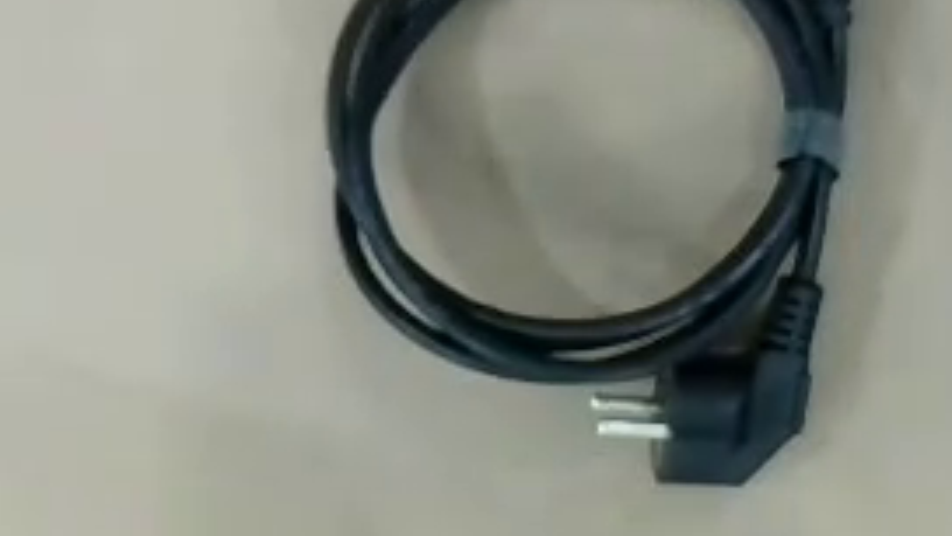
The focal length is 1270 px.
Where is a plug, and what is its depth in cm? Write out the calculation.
Pixel: (722, 415)
Edges: (707, 357), (770, 458)
Size in pixels = sqrt((770 - 707)^2 + (458 - 357)^2) = 119 px
Real size: about 3.2 cm
Distance = focal length * real size / size in pixels = 1270 * 3.2 / 119 = 34.2 cm
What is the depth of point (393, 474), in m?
0.384
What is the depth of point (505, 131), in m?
0.372
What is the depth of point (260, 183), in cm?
39.3
